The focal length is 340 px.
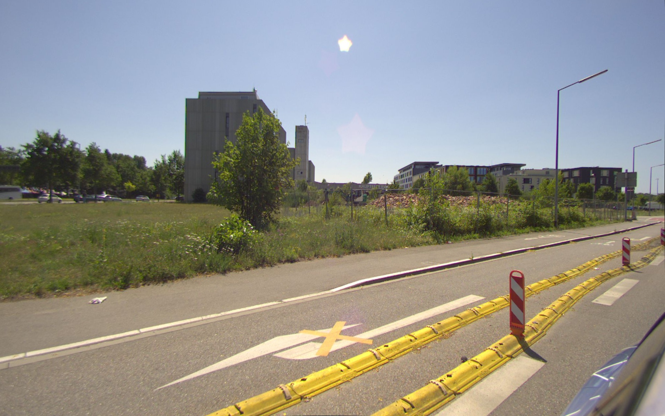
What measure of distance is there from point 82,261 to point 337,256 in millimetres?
5600

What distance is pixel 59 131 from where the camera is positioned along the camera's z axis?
50.1 meters

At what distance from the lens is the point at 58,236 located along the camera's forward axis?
968 cm

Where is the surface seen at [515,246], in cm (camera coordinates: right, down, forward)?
(651, 141, 1192)

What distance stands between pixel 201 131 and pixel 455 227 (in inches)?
2998

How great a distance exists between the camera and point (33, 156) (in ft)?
161

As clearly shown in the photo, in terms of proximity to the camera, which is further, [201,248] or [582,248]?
[582,248]

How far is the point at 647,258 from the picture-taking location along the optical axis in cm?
959

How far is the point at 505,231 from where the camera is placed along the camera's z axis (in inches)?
652

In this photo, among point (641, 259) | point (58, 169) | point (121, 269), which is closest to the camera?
point (121, 269)

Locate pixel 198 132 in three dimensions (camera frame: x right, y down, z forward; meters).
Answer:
(-30.00, -16.00, 79.75)

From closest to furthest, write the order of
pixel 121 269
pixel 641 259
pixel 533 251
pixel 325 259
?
pixel 121 269 → pixel 325 259 → pixel 641 259 → pixel 533 251

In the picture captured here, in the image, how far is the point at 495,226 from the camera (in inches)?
655

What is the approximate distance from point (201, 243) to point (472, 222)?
39.5 ft

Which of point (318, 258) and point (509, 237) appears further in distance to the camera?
point (509, 237)

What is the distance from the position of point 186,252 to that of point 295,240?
3.64 m

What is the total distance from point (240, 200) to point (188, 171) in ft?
234

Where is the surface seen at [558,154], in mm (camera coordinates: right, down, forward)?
(14085, -2942, 21036)

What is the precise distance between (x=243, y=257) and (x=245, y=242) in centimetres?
65

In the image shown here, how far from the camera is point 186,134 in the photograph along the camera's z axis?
3140 inches

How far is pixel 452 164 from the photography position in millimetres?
71870

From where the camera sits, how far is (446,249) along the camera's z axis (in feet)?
34.8

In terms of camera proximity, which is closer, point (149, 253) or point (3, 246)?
point (149, 253)
